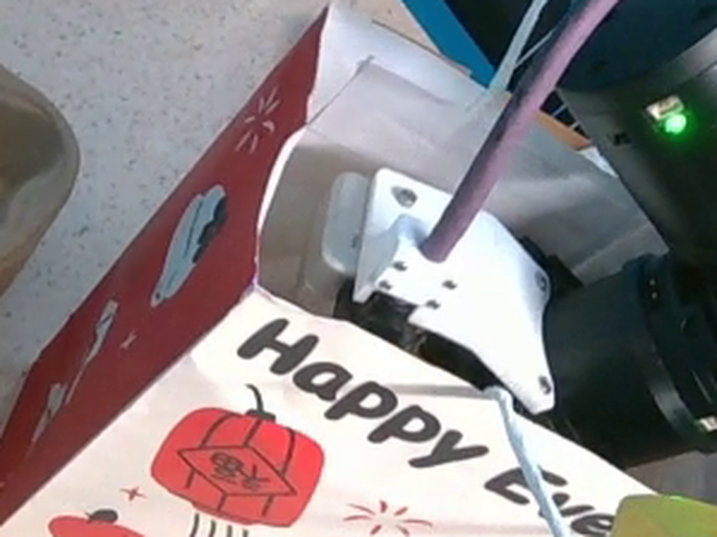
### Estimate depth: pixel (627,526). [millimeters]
93mm or so.

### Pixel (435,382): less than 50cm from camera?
yes

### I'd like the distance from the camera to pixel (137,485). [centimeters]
That's 27.9cm.

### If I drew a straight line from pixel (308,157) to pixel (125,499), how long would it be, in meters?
Around 0.119m, point to point.

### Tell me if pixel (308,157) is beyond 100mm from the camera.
yes

